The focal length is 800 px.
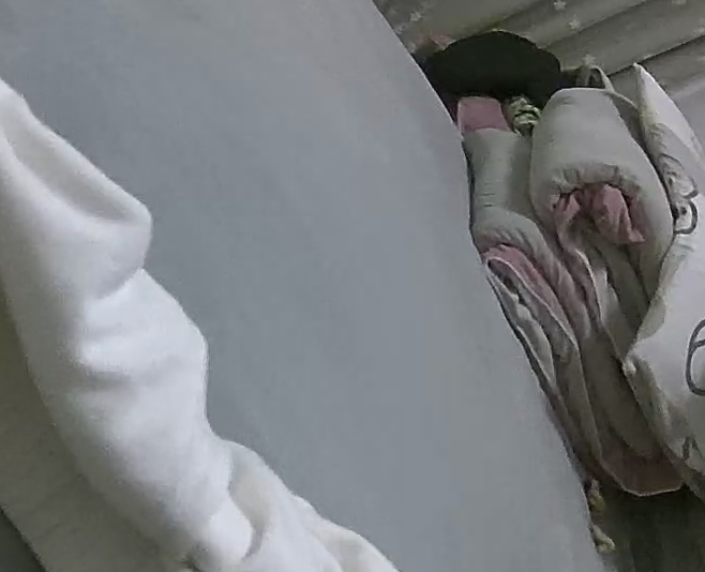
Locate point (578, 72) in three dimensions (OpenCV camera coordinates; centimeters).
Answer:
(59.3, -56.6, 196.2)

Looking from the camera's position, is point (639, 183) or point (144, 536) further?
point (639, 183)

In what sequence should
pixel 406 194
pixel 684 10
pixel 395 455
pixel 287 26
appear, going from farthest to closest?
pixel 684 10 > pixel 406 194 > pixel 287 26 > pixel 395 455

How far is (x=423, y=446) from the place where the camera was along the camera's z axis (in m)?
0.445

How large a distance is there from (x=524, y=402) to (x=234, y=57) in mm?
545

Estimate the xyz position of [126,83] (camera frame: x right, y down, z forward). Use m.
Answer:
(-0.084, -0.083, 0.302)

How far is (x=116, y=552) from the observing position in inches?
5.63

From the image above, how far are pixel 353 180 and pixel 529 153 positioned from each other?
774mm

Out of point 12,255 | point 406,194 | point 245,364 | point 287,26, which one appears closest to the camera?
point 12,255

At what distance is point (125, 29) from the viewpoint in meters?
0.327

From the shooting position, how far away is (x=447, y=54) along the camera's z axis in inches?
75.83

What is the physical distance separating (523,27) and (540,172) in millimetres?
1481

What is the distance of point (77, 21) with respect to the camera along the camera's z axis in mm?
289

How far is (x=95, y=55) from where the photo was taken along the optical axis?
0.289m

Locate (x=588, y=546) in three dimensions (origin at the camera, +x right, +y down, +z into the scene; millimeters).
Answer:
(296, 293, 902)

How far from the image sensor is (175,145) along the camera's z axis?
314mm

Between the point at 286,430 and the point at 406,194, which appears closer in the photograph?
the point at 286,430

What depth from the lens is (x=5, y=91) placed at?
5.44 inches

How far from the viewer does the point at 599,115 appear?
1255 mm

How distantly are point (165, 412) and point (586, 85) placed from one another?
187.8cm

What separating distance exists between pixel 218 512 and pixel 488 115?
1792 mm

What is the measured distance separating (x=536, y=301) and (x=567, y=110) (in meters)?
0.425

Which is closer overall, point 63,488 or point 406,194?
point 63,488
